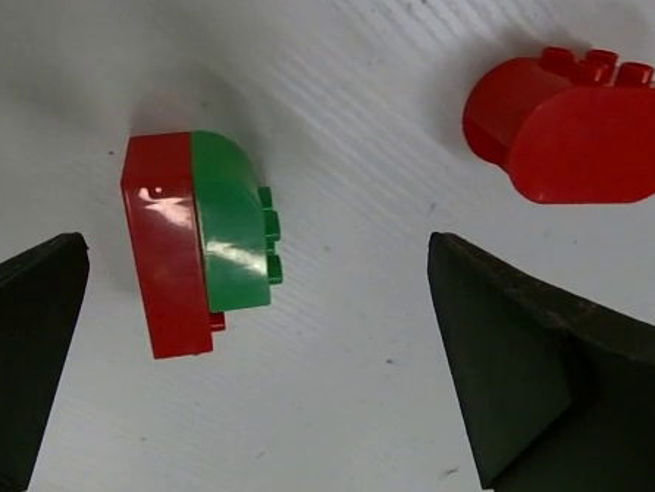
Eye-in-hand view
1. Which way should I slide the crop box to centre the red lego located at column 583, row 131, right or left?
right
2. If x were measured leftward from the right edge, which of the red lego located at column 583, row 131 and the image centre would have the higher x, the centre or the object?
the centre
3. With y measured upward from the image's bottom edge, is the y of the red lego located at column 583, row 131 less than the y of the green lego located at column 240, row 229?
no
